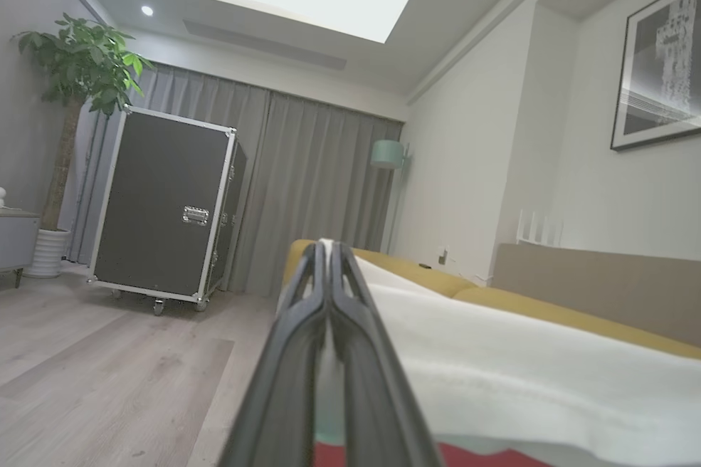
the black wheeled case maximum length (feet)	3.8
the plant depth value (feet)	7.9
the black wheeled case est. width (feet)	2.4
